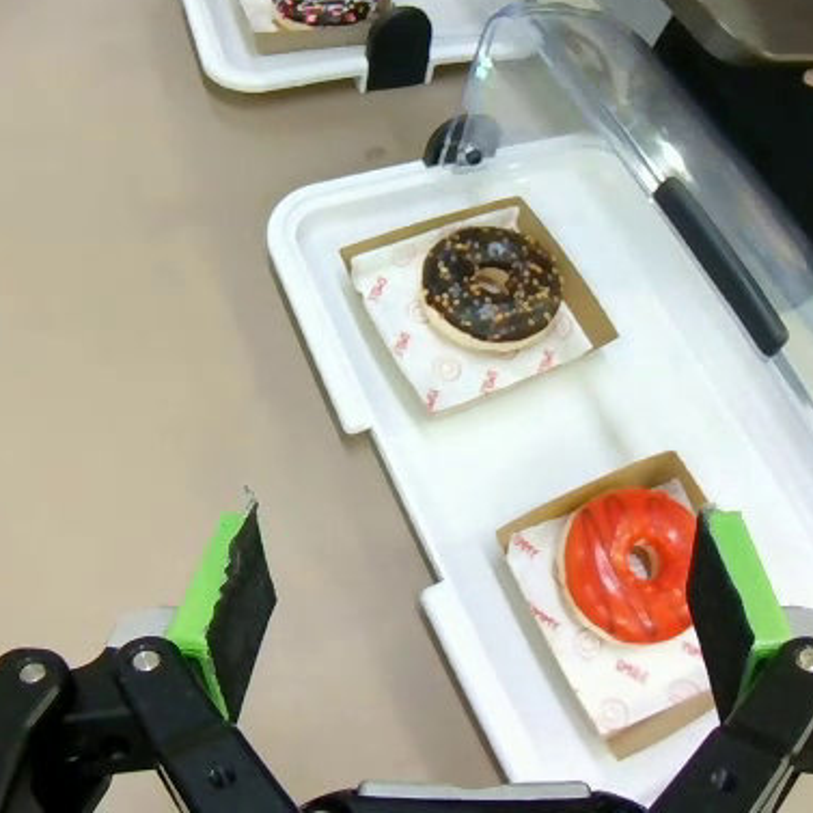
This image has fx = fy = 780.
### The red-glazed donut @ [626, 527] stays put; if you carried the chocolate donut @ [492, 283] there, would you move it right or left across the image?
right

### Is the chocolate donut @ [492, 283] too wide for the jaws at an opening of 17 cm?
no

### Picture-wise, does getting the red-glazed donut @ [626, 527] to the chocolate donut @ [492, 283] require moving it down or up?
up

